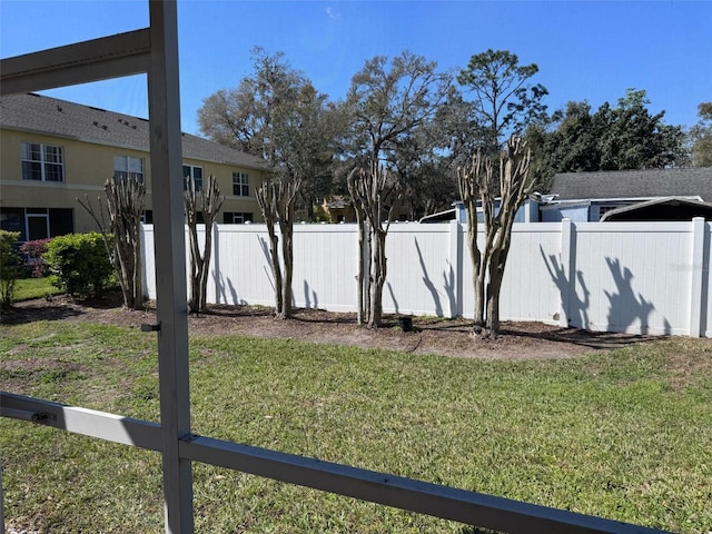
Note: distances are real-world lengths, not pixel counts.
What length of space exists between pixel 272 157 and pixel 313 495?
2322cm

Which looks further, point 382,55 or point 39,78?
point 382,55

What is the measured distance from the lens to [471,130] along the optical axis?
2508cm

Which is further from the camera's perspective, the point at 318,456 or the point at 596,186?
the point at 596,186

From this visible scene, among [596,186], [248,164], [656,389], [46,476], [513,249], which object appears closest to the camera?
[46,476]

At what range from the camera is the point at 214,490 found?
2.67 metres

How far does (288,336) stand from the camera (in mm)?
6551

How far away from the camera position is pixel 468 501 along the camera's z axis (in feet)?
3.47

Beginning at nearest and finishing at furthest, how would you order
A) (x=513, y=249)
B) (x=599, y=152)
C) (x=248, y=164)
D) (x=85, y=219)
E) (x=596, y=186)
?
(x=513, y=249), (x=85, y=219), (x=596, y=186), (x=248, y=164), (x=599, y=152)

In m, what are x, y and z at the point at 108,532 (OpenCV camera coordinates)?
(-1.18, 1.26, 2.27)

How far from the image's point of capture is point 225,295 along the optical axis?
8.95 meters

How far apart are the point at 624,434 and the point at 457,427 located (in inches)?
45.0

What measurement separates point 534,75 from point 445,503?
102 feet

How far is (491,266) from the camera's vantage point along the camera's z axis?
6309mm

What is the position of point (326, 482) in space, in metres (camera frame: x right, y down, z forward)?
(-0.07, 0.54, 1.20)

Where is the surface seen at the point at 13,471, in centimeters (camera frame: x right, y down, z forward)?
(-205, 122, 286)

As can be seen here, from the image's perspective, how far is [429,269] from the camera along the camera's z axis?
24.5 feet

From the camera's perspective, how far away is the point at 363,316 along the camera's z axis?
7.23m

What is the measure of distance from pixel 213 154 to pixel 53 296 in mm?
12824

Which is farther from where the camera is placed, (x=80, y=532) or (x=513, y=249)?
(x=513, y=249)

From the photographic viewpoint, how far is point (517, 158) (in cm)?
611

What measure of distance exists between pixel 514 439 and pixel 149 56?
3.08m

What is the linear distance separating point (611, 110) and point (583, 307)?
26.4 m
